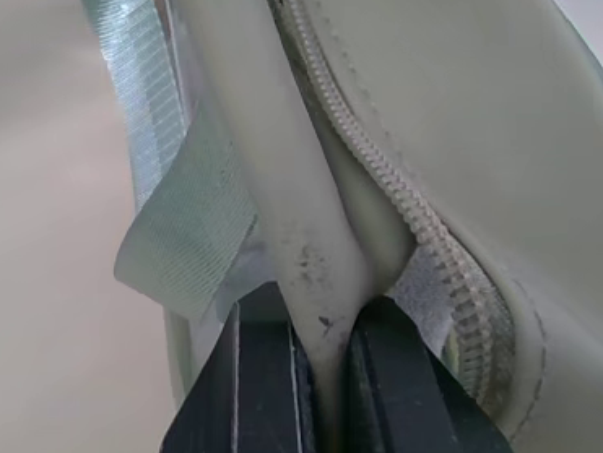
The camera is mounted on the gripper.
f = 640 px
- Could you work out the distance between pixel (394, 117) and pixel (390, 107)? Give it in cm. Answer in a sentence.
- I get 0.2 centimeters.
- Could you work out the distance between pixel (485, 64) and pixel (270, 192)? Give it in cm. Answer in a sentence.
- I get 5.2 centimeters.
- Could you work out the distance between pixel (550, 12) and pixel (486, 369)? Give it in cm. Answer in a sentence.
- I get 6.5 centimeters.
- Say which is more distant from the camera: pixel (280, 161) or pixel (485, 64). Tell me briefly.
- Looks like pixel (485, 64).
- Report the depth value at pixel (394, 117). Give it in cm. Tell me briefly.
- Roughly 9.5 centimeters from the viewpoint.
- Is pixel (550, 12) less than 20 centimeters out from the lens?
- Yes.
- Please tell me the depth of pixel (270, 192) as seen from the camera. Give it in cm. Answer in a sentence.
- That's 7.5 centimeters.
